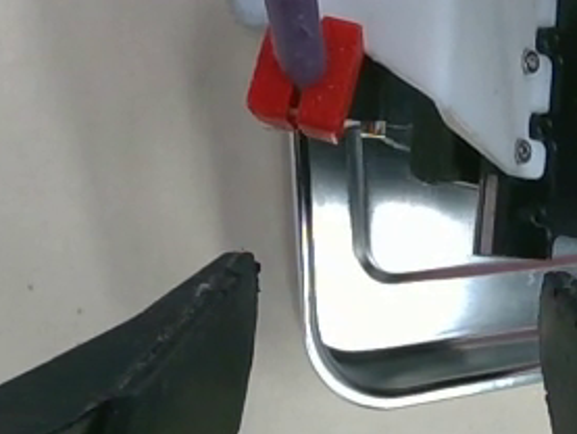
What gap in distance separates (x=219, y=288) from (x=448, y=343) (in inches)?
7.93

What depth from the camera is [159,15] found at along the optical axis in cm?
28.2

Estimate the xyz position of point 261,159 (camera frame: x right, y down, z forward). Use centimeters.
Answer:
(-0.9, -2.0, 29.2)

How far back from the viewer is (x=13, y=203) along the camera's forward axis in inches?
10.81

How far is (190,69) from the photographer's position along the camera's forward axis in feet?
0.94

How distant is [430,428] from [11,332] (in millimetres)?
153

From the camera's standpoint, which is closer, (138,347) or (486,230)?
(138,347)

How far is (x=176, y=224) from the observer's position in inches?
11.28

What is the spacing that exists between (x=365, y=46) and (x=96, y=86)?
6.16 inches

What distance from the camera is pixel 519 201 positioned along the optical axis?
177 millimetres

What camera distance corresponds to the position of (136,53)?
0.921ft

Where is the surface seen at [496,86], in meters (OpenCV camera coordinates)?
(0.042, -0.026, 0.159)

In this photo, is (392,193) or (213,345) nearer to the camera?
(213,345)

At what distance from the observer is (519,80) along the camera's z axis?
0.17 meters

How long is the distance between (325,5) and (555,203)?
0.234 feet

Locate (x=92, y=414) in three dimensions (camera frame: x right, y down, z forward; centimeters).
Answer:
(-1.8, 1.9, 8.1)

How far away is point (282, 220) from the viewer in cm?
29.5

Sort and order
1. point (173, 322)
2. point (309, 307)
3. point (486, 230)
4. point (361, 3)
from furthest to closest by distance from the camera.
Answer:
point (309, 307), point (486, 230), point (361, 3), point (173, 322)

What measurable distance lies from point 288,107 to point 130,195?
14.5 cm

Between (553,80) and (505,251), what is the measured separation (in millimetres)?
40

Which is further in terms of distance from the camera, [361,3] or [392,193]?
[392,193]

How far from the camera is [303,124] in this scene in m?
0.15

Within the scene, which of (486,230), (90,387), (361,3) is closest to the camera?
(90,387)
